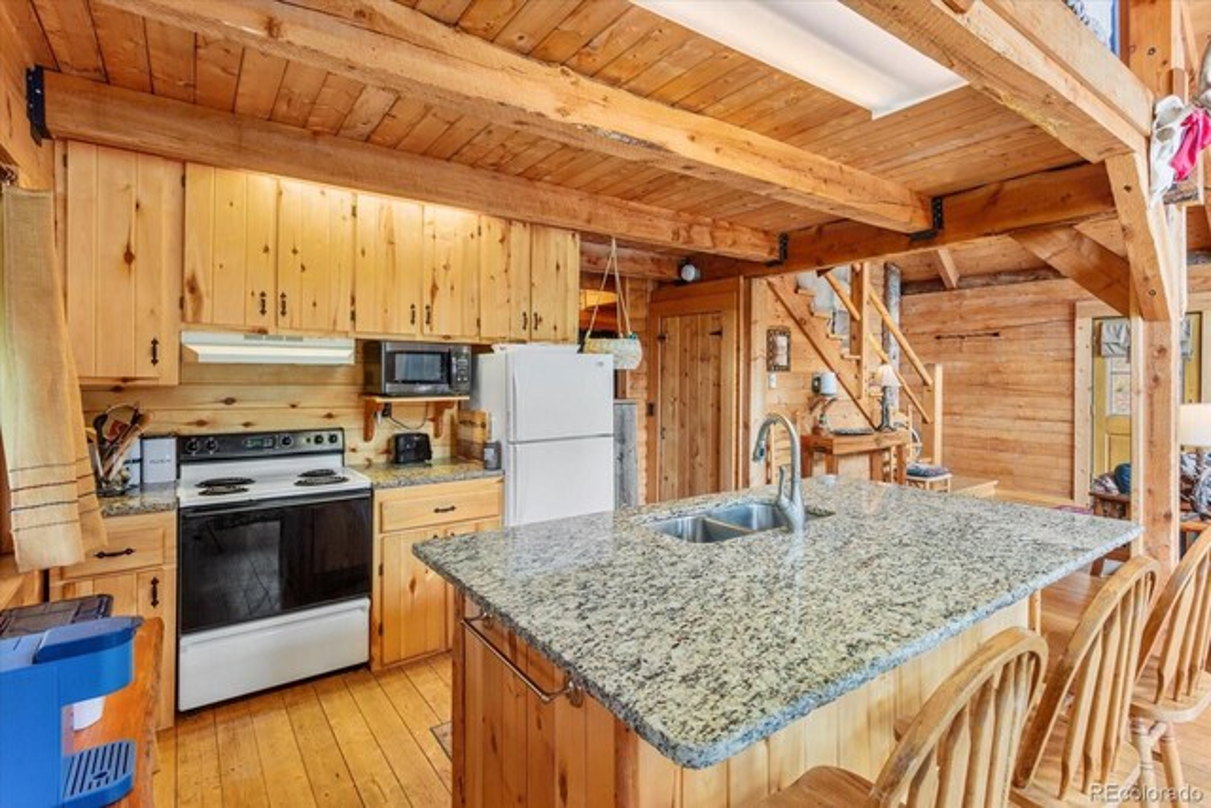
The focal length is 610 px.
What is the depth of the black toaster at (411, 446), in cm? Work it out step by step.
Opposite edges: (390, 448), (432, 448)
True size ≈ 23.3 cm
Apparent size = 432 - 390 = 42 px
Distance = focal length * true size / apparent size = 610 * 23.3 / 42 = 338.4 cm
